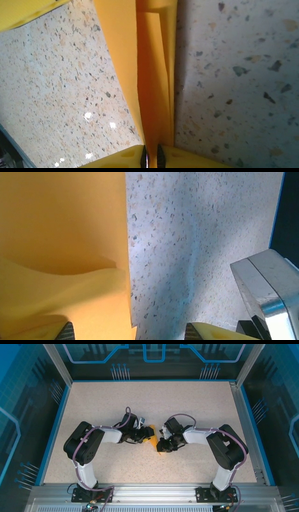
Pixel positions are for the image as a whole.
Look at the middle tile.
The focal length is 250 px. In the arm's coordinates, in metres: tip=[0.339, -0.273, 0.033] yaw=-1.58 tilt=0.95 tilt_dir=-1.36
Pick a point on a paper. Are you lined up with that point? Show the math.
Paper: at (17, 186)
Spot straight below the gripper: (96, 318)
Offset right in the picture ~ -0.024 m
Offset up in the picture ~ 0.056 m
Picture right, in the arm's axes = (cos(yaw), sin(yaw)) = (cos(-1.58), sin(-1.58)) = (-0.009, -1.000)
Picture up, in the arm's axes = (-sin(yaw), cos(yaw)) = (1.000, -0.009)
Move = offset right * picture right + offset up * picture up = -0.024 * (-0.009, -1.000) + 0.056 * (1.000, -0.009) = (0.056, 0.023) m
New position = tip + move = (0.339, -0.273) + (0.056, 0.023) = (0.395, -0.250) m
Distance to move = sqrt(0.056**2 + 0.023**2) = 0.061 m
Lined up (within 0.02 m)? 0.061 >= 0.02, so no
